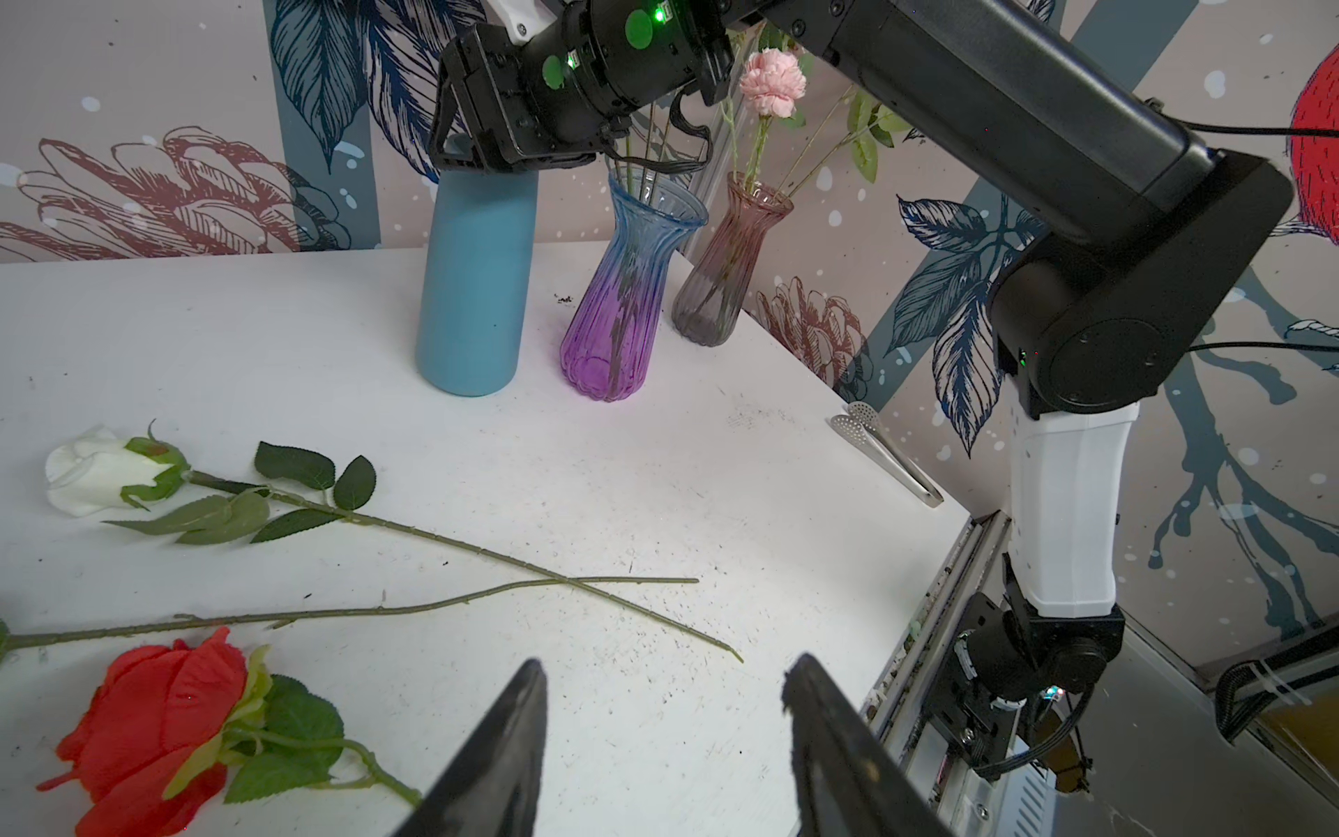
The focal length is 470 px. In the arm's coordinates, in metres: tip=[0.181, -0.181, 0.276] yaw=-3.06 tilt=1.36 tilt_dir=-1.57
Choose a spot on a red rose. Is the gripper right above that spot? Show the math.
Red rose: pixel (164, 699)
Where the gripper would land: below the image
Error right in the image ≈ -0.173 m
Error up in the image ≈ 0.052 m
Image right, in the arm's axes = (cos(yaw), sin(yaw)) = (cos(-3.06), sin(-3.06)) = (-0.997, -0.082)
Image up, in the arm's axes = (-sin(yaw), cos(yaw)) = (0.082, -0.997)
Move = error right × image right + error up × image up = -0.173 × (-0.997, -0.082) + 0.052 × (0.082, -0.997) = (0.177, -0.038) m
Target = tip + move = (0.181, -0.181) + (0.177, -0.038) = (0.358, -0.219) m
Length of the move = √(0.177² + (-0.038)²) = 0.181 m
Lined up (within 0.02 m)? 0.181 ≥ 0.02, so no
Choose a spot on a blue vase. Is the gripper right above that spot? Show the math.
Blue vase: pixel (481, 242)
Where the gripper would land: below the image
Error right in the image ≈ -0.122 m
Error up in the image ≈ 0.342 m
Image right, in the arm's axes = (cos(yaw), sin(yaw)) = (cos(-3.06), sin(-3.06)) = (-0.997, -0.082)
Image up, in the arm's axes = (-sin(yaw), cos(yaw)) = (0.082, -0.997)
Move = error right × image right + error up × image up = -0.122 × (-0.997, -0.082) + 0.342 × (0.082, -0.997) = (0.150, -0.331) m
Target = tip + move = (0.181, -0.181) + (0.150, -0.331) = (0.331, -0.512) m
Length of the move = √(0.150² + (-0.331)²) = 0.363 m
Lined up (within 0.02 m)? 0.363 ≥ 0.02, so no
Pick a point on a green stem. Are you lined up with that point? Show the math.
Green stem: pixel (202, 478)
Where the gripper would land: below the image
Error right in the image ≈ -0.253 m
Error up in the image ≈ 0.190 m
Image right, in the arm's axes = (cos(yaw), sin(yaw)) = (cos(-3.06), sin(-3.06)) = (-0.997, -0.082)
Image up, in the arm's axes = (-sin(yaw), cos(yaw)) = (0.082, -0.997)
Move = error right × image right + error up × image up = -0.253 × (-0.997, -0.082) + 0.190 × (0.082, -0.997) = (0.268, -0.169) m
Target = tip + move = (0.181, -0.181) + (0.268, -0.169) = (0.449, -0.350) m
Length of the move = √(0.268² + (-0.169)²) = 0.317 m
Lined up (within 0.02 m)? 0.317 ≥ 0.02, so no
